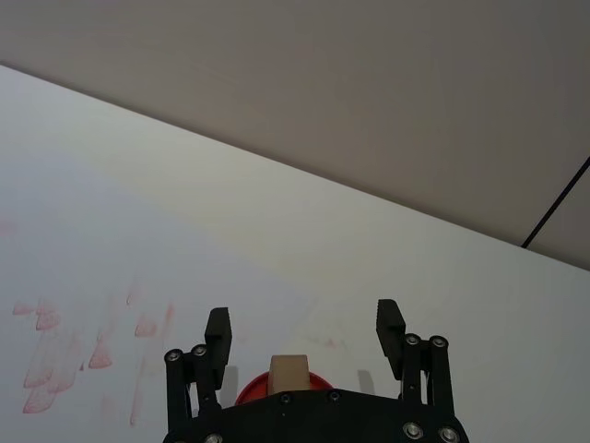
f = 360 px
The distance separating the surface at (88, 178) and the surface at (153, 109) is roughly 0.142 m.
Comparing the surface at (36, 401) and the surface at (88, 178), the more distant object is the surface at (88, 178).
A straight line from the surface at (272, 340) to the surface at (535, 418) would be 0.178 m long.
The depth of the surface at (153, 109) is 0.426 m.
